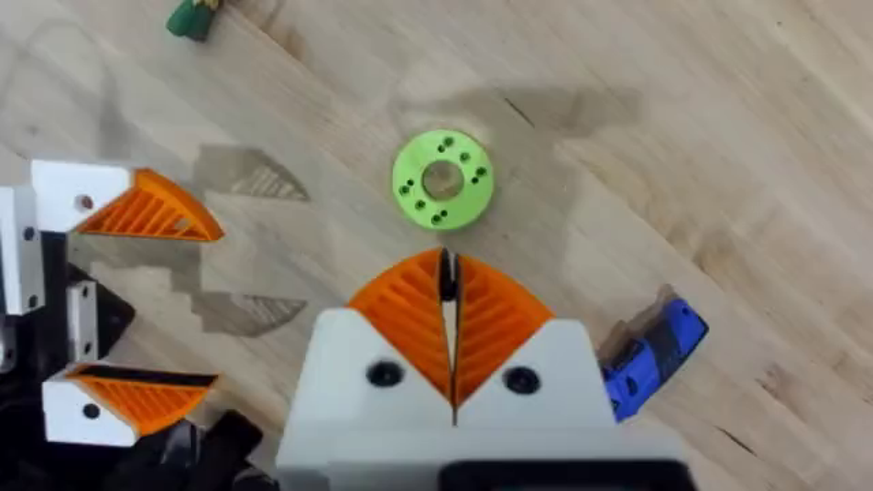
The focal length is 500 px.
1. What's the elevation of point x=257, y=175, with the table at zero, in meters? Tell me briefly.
Its height is 0.000 m.
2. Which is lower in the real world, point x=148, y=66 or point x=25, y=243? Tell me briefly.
Point x=148, y=66 is lower.
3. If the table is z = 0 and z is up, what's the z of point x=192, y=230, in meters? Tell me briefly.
Its height is 0.174 m.
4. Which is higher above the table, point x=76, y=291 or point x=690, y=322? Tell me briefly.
Point x=76, y=291 is higher.
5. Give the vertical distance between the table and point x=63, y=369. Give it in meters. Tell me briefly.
It's 0.180 m up.
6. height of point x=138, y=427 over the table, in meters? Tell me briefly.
Its height is 0.189 m.
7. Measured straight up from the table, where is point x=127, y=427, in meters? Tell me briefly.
It's 0.193 m up.
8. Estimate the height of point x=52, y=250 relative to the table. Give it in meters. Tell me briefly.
Its height is 0.182 m.
